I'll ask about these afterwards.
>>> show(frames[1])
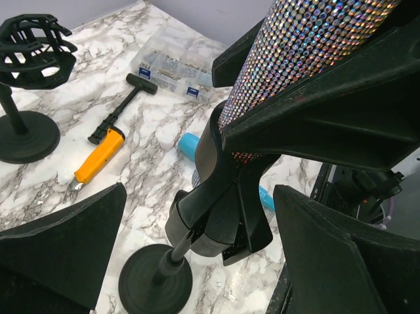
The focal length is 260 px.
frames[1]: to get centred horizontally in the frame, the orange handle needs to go right.
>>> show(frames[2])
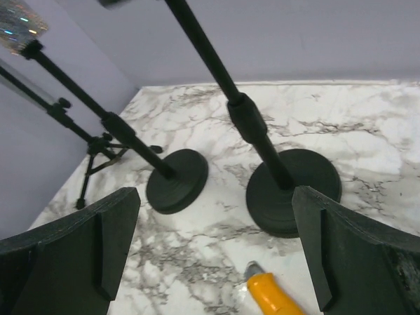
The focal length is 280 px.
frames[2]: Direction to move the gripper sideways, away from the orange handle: left.
